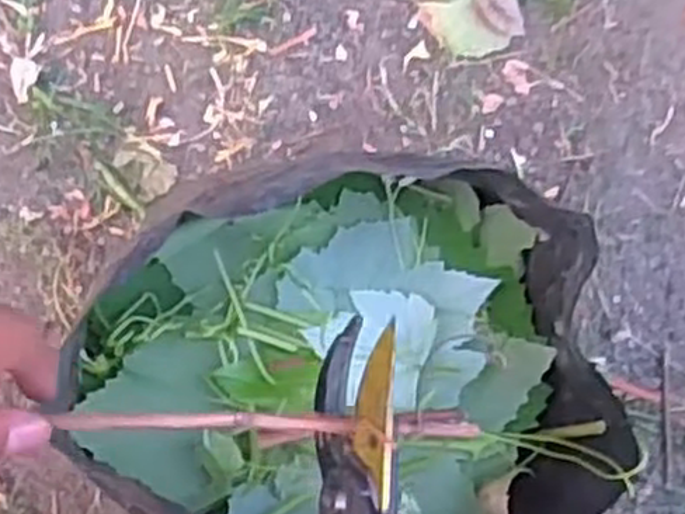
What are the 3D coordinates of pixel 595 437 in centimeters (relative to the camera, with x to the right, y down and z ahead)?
(11.3, 8.1, 45.3)

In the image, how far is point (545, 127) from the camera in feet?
2.29

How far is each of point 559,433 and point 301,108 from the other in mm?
300

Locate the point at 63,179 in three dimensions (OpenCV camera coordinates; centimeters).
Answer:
(-17.8, -4.9, 64.3)

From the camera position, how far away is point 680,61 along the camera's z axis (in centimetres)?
72.2

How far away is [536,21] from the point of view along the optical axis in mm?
712

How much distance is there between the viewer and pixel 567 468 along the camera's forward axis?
18.51 inches

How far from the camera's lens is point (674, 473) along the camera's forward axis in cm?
64.1

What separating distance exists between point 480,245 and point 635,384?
8.66 inches

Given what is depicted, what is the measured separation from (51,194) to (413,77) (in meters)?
0.25

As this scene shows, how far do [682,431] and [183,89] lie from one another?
0.39 meters

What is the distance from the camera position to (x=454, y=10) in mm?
698

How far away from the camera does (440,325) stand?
0.48m

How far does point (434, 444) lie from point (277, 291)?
0.342ft

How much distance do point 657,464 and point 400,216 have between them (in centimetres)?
26.9

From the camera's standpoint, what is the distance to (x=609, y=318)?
0.67m

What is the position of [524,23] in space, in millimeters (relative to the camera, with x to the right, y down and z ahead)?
(120, -154, 708)

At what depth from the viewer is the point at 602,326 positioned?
66.4 centimetres
